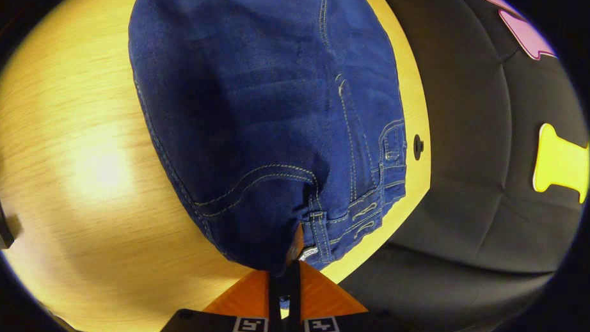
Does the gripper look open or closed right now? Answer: The gripper looks closed or nearly closed, with its orange fingers close together.
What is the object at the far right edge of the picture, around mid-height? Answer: It is a flat yellow piece with a notched shape, lying on a black surface.
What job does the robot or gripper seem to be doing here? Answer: Handling or folding clothing
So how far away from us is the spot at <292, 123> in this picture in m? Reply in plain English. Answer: It's about 0.136m away.
